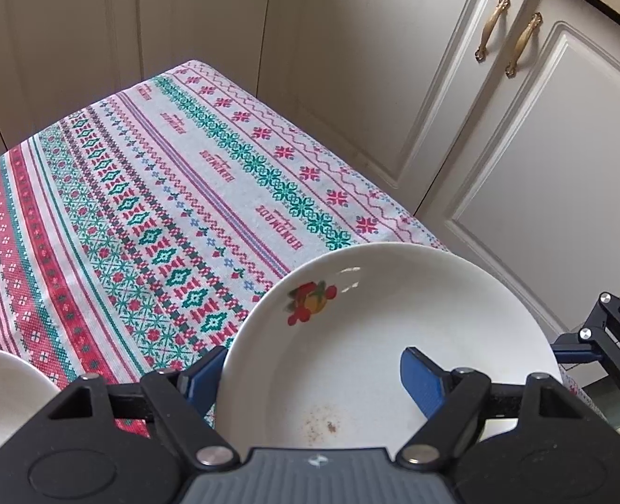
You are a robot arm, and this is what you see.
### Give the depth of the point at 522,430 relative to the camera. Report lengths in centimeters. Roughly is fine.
6 cm

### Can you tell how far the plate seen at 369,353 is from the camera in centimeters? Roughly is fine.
16 cm

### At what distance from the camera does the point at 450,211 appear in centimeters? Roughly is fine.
78 cm

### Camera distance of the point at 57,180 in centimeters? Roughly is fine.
22 cm

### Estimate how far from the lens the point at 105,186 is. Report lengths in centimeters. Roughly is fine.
22 cm

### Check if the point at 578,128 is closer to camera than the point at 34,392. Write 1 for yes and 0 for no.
0

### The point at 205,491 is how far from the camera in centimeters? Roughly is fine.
5 cm

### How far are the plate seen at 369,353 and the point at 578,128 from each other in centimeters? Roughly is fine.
59 cm

